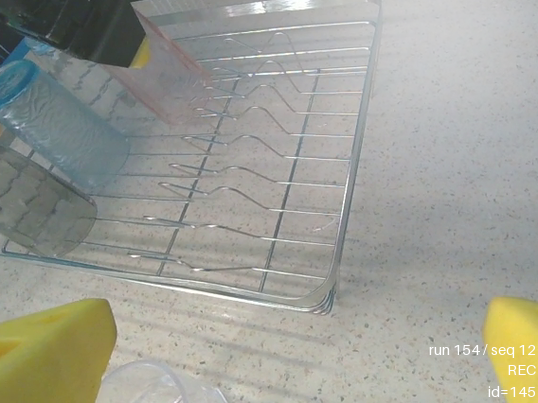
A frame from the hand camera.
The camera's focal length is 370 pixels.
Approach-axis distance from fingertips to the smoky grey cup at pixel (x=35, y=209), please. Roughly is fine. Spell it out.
Twenty-four centimetres
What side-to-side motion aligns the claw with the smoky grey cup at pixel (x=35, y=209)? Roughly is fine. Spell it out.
Left by twenty-five centimetres
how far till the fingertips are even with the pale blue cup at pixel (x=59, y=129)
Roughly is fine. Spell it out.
Thirty centimetres
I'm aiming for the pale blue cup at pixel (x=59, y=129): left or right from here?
Left
